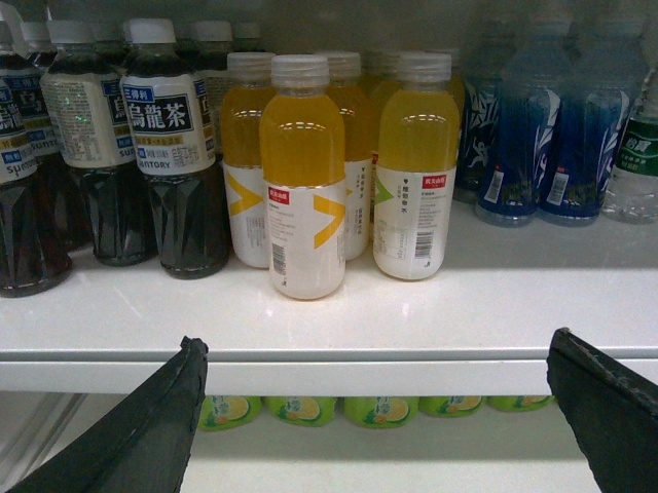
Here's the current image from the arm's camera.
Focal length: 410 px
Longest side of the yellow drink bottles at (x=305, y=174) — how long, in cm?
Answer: Looks like 18.2 centimeters.
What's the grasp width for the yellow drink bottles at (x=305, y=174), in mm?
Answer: 60 millimeters or so.
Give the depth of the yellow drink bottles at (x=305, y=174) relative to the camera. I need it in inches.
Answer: Roughly 11.4 inches.
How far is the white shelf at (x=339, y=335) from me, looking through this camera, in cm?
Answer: The white shelf at (x=339, y=335) sits about 31.1 centimeters away.
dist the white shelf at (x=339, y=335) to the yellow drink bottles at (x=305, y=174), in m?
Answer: They're about 0.122 meters apart.
